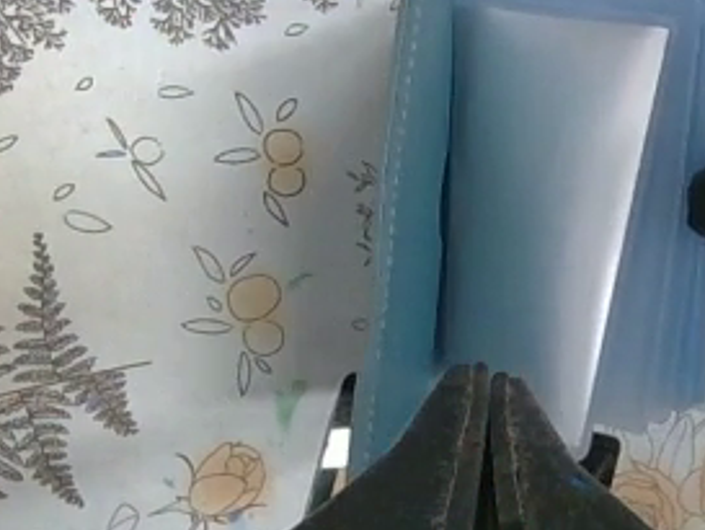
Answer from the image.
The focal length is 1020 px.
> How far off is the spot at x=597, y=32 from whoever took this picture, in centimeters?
20.8 centimeters
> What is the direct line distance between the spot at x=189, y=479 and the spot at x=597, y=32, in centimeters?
13.8 centimeters
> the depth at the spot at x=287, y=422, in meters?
0.251 meters
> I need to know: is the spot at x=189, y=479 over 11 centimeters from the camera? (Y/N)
Y
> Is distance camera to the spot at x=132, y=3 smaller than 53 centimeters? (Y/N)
Y
